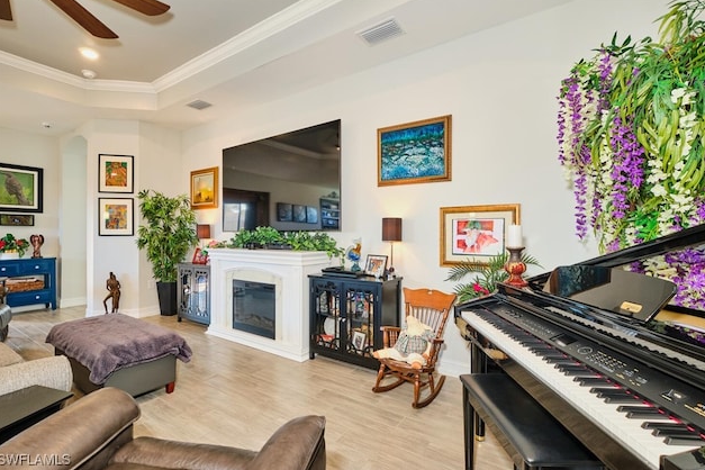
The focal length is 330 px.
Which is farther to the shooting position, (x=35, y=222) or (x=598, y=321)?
(x=35, y=222)

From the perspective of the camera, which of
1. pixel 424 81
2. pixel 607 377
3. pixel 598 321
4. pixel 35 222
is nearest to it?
pixel 607 377

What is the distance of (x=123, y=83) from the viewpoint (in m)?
4.25

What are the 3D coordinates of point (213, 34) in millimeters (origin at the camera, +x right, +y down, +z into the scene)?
(-1360, -1959, 3189)

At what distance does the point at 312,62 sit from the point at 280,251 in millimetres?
1885

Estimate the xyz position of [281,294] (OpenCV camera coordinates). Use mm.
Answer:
(-726, 604, 3364)

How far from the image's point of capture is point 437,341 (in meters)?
2.41

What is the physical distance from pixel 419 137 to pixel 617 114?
5.19 feet

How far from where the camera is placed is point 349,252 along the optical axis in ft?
10.8

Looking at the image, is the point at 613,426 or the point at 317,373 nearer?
the point at 613,426

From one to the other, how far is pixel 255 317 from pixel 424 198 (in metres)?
2.25

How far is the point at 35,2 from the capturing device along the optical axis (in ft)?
8.95

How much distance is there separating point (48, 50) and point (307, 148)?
2905mm

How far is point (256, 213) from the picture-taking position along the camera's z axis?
4001 mm

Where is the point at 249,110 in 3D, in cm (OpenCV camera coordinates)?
(-138, -166, 436)

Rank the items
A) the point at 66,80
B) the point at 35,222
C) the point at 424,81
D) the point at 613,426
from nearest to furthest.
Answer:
the point at 613,426 < the point at 424,81 < the point at 66,80 < the point at 35,222

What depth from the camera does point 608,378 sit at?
3.07ft

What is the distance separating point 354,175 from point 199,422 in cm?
245

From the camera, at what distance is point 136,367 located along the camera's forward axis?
2.34 metres

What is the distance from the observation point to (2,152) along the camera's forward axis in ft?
16.2

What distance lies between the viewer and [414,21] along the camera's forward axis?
2.53 meters

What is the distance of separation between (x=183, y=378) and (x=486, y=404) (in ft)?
8.13

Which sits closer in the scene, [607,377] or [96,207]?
[607,377]
